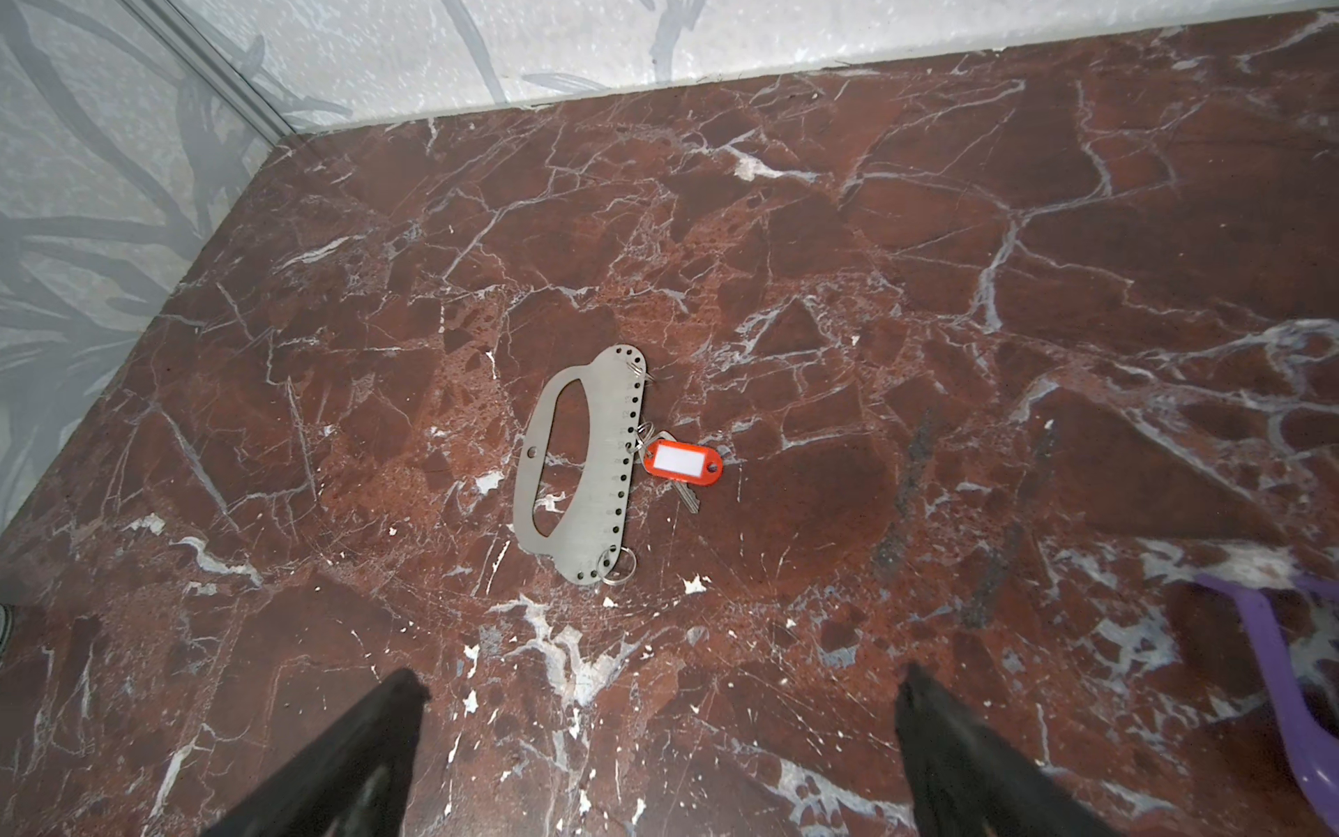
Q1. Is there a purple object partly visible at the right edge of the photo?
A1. Yes, there is.

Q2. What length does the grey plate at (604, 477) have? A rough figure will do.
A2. That's around 135 millimetres.

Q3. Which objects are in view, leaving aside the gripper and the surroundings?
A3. In view are a flat grey metal holder with a row of holes, metal rings, a key with a red tag, and part of a purple object at the right.

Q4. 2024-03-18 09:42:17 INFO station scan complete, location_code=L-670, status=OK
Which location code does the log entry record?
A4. L-670

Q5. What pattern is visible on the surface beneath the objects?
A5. The surface has a marble-like pattern of irregular pale veins and patches on a reddish-brown ground.

